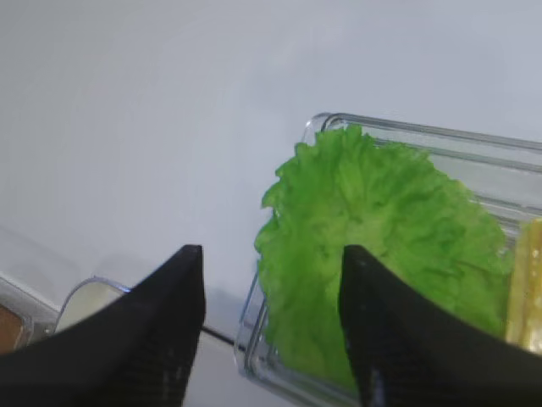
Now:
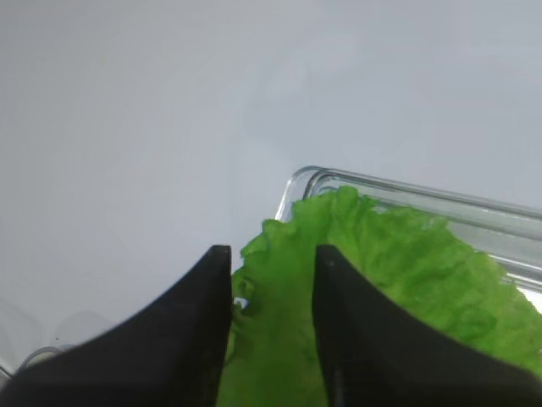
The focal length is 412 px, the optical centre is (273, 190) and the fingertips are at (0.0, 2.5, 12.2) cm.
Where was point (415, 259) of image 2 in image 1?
[404, 183]
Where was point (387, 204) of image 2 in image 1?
[383, 141]
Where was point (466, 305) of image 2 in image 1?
[442, 218]
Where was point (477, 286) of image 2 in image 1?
[451, 204]
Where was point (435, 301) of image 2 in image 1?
[419, 216]
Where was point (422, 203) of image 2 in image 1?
[410, 139]
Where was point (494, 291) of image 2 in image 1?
[463, 208]
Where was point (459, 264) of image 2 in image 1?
[437, 188]
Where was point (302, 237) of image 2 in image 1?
[322, 160]
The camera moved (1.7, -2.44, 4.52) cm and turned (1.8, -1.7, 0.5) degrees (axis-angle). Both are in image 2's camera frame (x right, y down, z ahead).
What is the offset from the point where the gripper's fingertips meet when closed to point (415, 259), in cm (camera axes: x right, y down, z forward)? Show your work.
In image 1: (404, 183)
Lens distortion: small
With the camera's turn undone = (404, 183) rotated by (-1.8, 1.7, -0.5) degrees = (418, 195)
Shift in y = 195 - 259 = -64 px
Pixels from centre = 195 - 190 = 5 px
Depth = (focal length * move down - pixels from centre * move ahead) / shift = (412 * (-2.44) - 5 * 4.52) / (-64) = (-1005.28 - 22.6) / (-64) = -1027.88 / (-64) = 16.1 cm
Right of the camera = (x - centre x) * depth / focal length = (415 - 273) * 16.1 / 412 = 5.5 cm
Down from the camera = (y - centre y) * depth / focal length = (259 - 190) * 16.1 / 412 = 2.7 cm
Offset = (right, down, depth) - fingertips = (5.5, 2.7, 16.1) - (0.0, 2.5, 12.2) = (5.5, 0.2, 3.9) cm
Between the fingers? no
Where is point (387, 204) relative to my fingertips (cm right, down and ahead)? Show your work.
In image 1: (383, 141)
Lens distortion: small
With the camera's turn undone = (383, 141) rotated by (-1.8, 1.7, -0.5) degrees = (395, 153)
Shift in y = 153 - 204 = -51 px
Pixels from centre = 153 - 190 = -37 px
Depth = (focal length * move down - pixels from centre * move ahead) / shift = (412 * (-2.44) - (-37) * 4.52) / (-51) = (-1005.28 - (-167.24)) / (-51) = -838.04 / (-51) = 16.4 cm
Right of the camera = (x - centre x) * depth / focal length = (387 - 273) * 16.4 / 412 = 4.5 cm
Down from the camera = (y - centre y) * depth / focal length = (204 - 190) * 16.4 / 412 = 0.6 cm
Offset = (right, down, depth) - fingertips = (4.5, 0.6, 16.4) - (0.0, 2.5, 12.2) = (4.5, -1.9, 4.2) cm
Between the fingers? no
